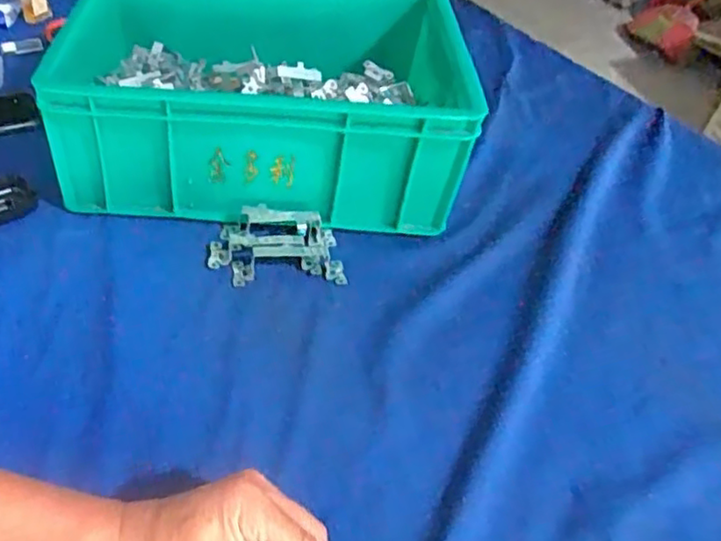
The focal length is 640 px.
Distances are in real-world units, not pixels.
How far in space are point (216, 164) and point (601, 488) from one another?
41.4cm

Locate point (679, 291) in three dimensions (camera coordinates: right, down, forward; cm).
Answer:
(30.1, 2.0, 67.8)

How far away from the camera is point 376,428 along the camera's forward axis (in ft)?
1.658

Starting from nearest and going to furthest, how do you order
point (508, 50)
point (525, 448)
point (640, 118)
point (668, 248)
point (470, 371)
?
point (525, 448)
point (470, 371)
point (668, 248)
point (640, 118)
point (508, 50)

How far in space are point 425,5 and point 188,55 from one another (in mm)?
289

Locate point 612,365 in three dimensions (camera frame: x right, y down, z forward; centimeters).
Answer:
(20.7, 8.0, 58.2)

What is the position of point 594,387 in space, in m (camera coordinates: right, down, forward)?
(0.185, 0.096, 0.559)

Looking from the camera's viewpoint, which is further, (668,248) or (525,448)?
(668,248)

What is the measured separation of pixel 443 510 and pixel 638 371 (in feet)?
0.768

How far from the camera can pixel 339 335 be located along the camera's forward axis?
0.571 m

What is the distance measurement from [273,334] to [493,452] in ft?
0.653

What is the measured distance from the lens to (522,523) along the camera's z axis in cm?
45.8

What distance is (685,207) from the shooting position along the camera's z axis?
78.5cm

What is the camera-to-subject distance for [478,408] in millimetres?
524

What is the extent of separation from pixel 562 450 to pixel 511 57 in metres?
0.661

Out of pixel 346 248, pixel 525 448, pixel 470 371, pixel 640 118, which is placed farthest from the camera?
pixel 640 118

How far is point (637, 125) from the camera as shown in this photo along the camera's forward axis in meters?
0.890

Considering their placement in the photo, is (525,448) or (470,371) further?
(470,371)

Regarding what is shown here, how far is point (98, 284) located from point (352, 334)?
235 millimetres

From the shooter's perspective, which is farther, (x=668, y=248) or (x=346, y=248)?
(x=668, y=248)

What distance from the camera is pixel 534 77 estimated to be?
0.960 metres

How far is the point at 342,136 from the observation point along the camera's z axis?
1.903ft

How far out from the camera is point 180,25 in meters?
0.718
